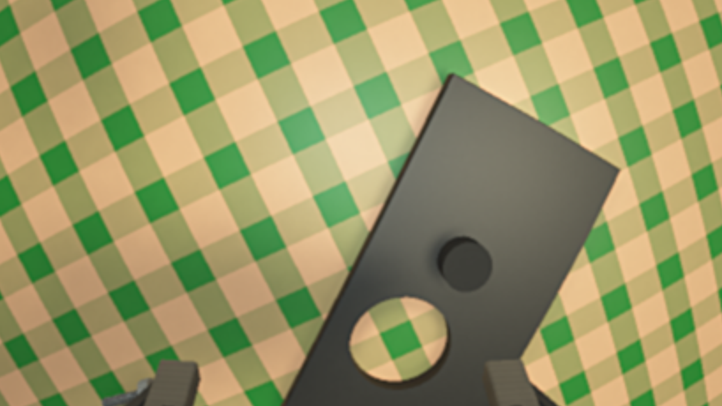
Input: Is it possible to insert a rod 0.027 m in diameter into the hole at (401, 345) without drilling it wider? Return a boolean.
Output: True
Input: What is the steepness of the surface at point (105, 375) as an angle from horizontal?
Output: About 0 deg
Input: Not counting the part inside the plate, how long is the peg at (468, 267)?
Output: About 0.010 m
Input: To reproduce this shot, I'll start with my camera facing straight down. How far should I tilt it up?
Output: About 11 deg
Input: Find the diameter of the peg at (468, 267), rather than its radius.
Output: About 0.019 m
